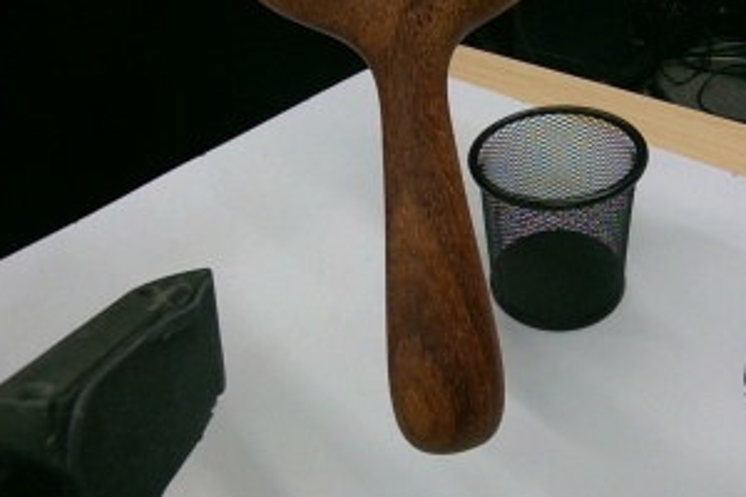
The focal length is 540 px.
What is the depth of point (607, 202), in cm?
25.2
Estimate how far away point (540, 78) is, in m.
0.579
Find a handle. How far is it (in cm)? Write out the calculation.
Position in the image: (443, 351)
Endpoints: (406, 58), (455, 450)
Size in pixels = sqrt((455 - 406)^2 + (450 - 58)^2) = 395 px
True size ≈ 9.6 cm
Depth = focal length * true size / size in pixels = 540 * 9.6 / 395 = 13.1 cm
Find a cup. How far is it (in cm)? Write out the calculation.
Position in the image: (558, 160)
Endpoints: (557, 108), (557, 329)
Size in pixels = 329 - 108 = 221 px
True size ≈ 12.6 cm
Depth = focal length * true size / size in pixels = 540 * 12.6 / 221 = 30.8 cm
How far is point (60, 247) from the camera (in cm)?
45.1
